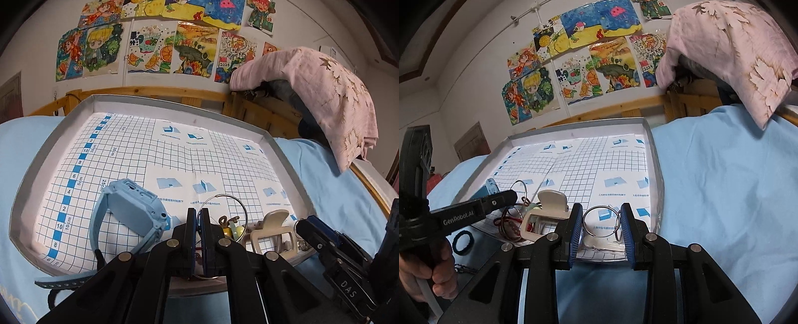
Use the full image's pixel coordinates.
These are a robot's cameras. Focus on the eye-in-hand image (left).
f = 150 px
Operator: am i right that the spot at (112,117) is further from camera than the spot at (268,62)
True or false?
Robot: False
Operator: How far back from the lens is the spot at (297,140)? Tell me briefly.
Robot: 37.0 centimeters.
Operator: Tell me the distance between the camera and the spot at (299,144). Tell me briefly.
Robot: 32.9 centimeters or so.
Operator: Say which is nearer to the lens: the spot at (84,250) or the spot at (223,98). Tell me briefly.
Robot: The spot at (84,250), it seems.
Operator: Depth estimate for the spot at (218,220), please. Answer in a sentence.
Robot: It's about 15.0 centimeters away.
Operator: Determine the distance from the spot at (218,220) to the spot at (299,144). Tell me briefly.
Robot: Approximately 32.6 centimeters.
